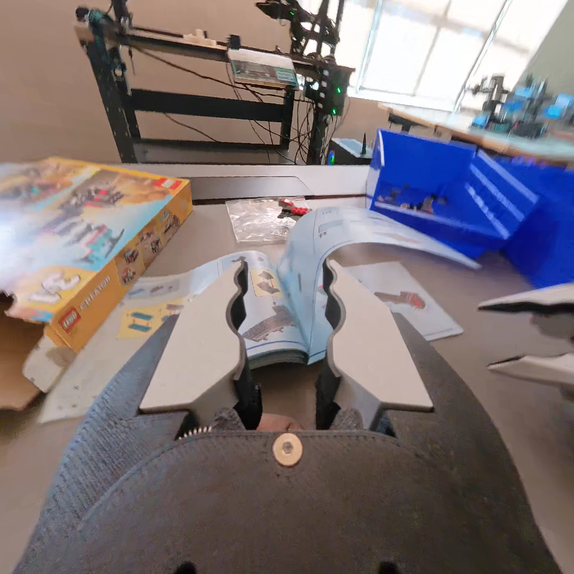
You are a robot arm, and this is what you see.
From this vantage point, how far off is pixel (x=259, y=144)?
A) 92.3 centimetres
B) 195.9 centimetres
B
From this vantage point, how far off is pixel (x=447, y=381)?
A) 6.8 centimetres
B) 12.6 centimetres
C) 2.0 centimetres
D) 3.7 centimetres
A
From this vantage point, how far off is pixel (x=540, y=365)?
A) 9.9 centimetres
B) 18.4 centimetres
B
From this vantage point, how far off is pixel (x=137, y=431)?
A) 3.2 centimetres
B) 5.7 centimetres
B
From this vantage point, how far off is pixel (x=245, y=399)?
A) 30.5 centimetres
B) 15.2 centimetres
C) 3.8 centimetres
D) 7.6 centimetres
D
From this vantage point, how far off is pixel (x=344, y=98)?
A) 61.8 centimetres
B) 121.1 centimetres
B
